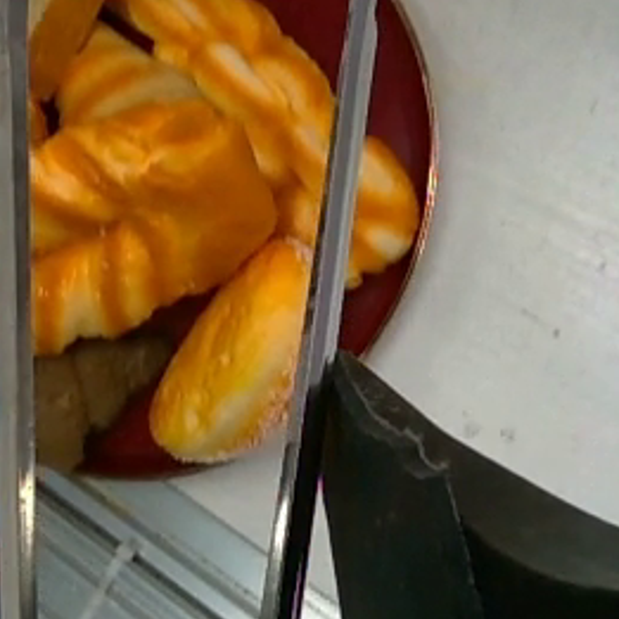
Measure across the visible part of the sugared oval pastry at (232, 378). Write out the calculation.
Real size ≈ 10.8 cm
Edges: (187, 461), (305, 249)
Apparent size = √((305 − 187)² + (461 − 249)²) = 243 px
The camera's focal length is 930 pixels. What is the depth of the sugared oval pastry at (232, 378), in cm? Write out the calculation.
Distance from the camera = focal length × real size ÷ apparent size = 930 × 10.8 ÷ 243 = 41.3 cm
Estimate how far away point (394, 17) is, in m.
0.42
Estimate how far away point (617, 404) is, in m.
0.39
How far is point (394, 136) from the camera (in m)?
0.43
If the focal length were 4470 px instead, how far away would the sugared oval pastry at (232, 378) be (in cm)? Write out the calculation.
Distance from the camera = focal length × real size ÷ apparent size = 4470 × 10.8 ÷ 243 = 198.7 cm
